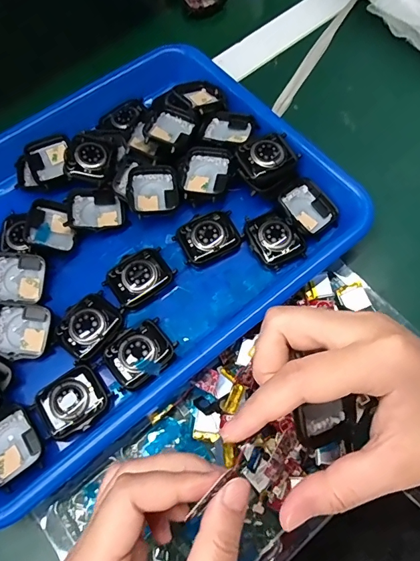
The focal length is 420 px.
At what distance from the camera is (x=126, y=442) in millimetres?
270

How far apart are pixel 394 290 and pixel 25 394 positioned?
285mm

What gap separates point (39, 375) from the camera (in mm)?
280

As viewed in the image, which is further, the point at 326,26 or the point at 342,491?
the point at 326,26

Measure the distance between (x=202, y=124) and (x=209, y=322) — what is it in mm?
164

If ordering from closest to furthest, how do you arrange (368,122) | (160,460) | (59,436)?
(160,460) < (59,436) < (368,122)

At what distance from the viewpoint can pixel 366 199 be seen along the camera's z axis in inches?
11.86

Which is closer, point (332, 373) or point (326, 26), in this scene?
point (332, 373)

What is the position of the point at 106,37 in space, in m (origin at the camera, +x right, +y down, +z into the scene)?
(-0.555, -1.295, 2.228)

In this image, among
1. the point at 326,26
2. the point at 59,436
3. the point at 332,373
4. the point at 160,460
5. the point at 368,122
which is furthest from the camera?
the point at 326,26

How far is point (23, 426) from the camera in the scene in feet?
0.874

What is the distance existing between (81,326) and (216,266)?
4.12 inches

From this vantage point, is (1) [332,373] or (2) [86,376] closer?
(1) [332,373]

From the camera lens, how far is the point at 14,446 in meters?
0.262

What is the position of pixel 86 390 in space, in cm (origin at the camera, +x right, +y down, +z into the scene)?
(-7.9, 7.1, 26.7)

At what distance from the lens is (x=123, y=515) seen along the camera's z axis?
166mm

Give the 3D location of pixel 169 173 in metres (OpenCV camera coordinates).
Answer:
(-0.032, -0.083, 0.326)

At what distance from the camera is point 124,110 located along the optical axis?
1.177ft

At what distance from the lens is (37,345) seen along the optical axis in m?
0.287

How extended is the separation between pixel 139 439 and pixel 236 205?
0.184m

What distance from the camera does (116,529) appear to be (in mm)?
165

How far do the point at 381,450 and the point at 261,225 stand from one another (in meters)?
0.176

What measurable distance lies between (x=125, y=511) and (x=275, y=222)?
0.699 ft
